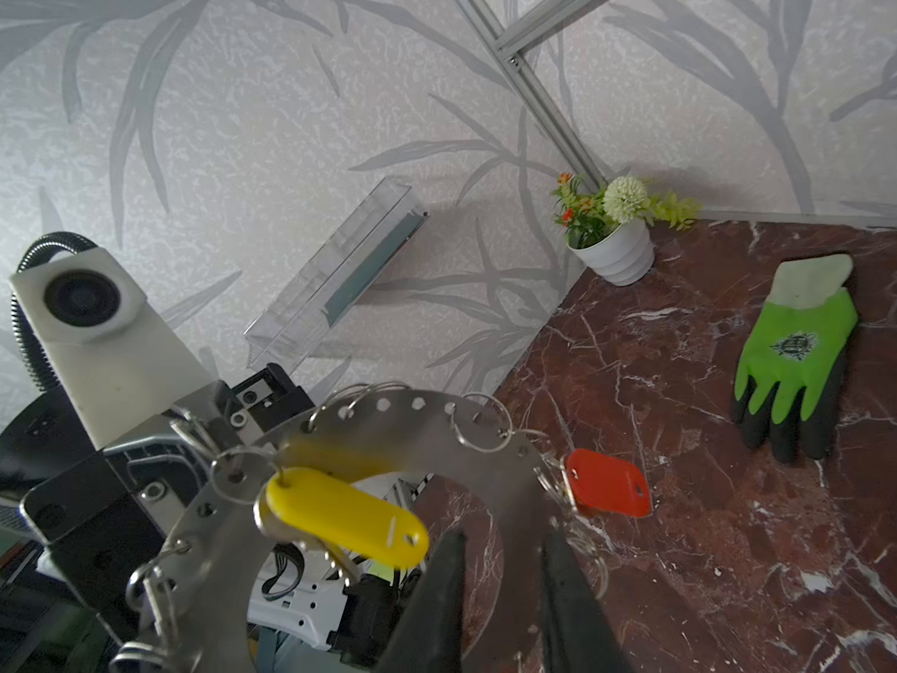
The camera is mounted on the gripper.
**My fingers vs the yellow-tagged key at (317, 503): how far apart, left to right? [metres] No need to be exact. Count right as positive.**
-0.05

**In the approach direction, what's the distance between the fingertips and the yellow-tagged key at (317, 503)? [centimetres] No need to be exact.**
2

